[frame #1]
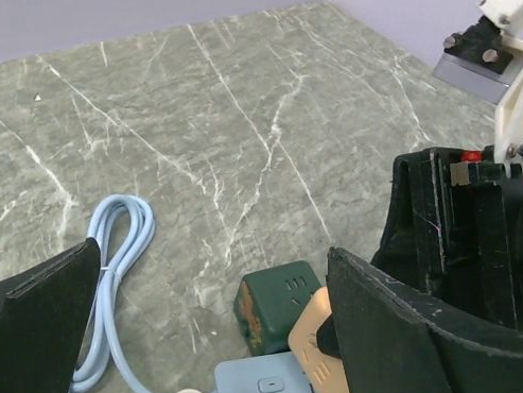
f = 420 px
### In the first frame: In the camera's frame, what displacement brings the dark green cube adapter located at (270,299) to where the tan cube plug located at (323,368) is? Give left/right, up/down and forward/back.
2.7 cm to the right; 3.0 cm down; 5.3 cm back

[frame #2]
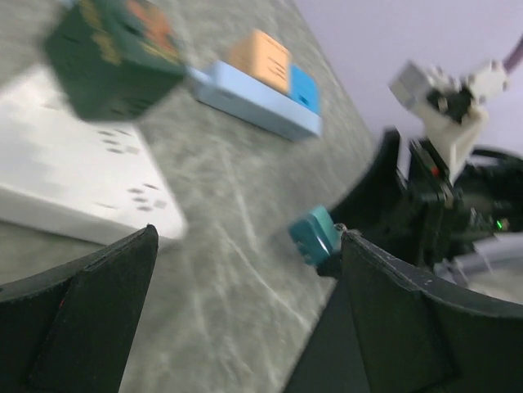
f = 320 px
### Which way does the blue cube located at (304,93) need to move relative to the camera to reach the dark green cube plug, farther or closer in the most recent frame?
closer

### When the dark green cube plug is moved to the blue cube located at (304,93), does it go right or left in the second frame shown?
right

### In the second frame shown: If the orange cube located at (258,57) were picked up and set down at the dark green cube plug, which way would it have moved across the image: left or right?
left

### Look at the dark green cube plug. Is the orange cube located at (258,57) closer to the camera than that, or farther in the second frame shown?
farther

